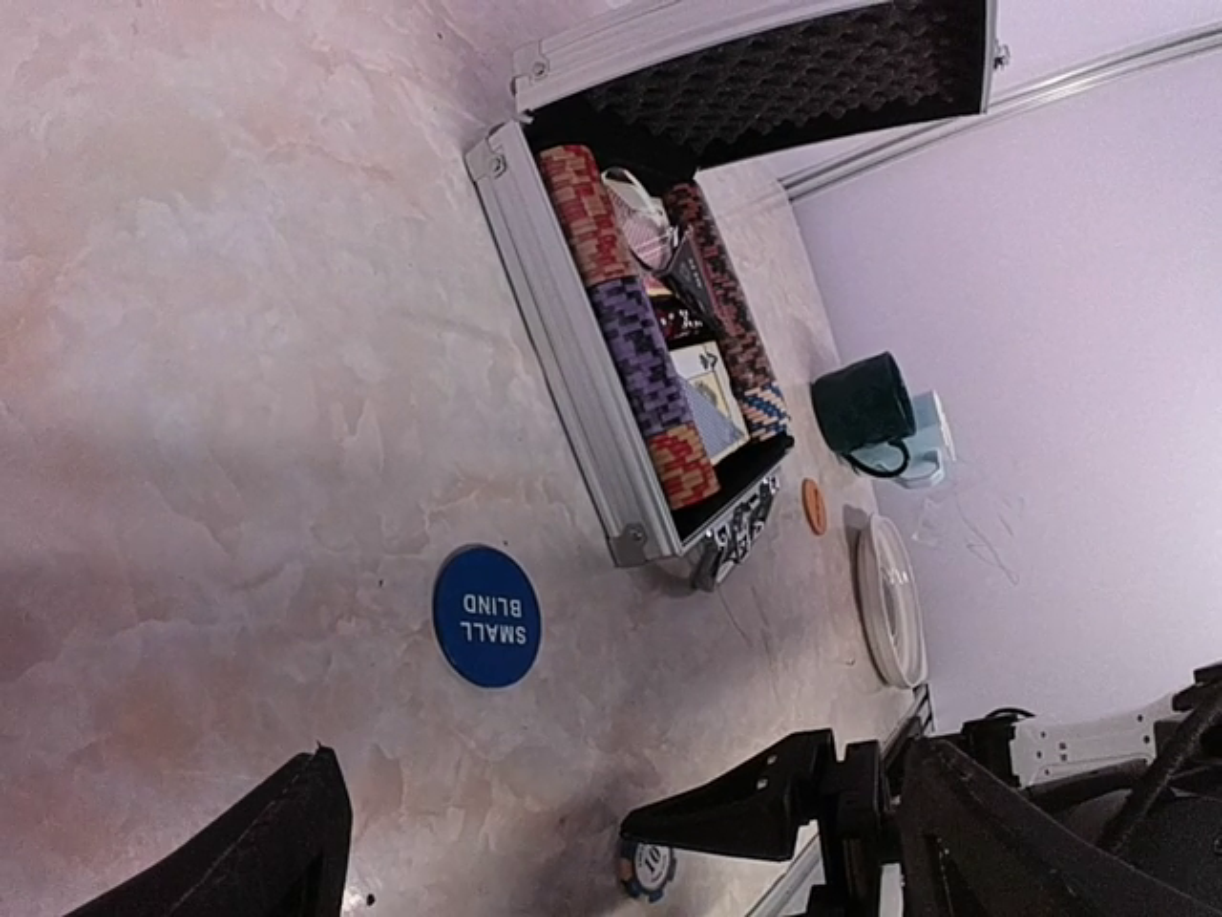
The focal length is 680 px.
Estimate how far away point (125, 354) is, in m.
0.142
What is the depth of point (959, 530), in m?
0.787
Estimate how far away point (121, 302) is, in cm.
14.3
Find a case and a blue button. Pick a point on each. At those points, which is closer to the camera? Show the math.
Case: at (673, 86), depth ≈ 31.0 cm
Blue button: at (485, 602), depth ≈ 22.5 cm
Depths: 22.5 < 31.0
Closer to the camera: blue button
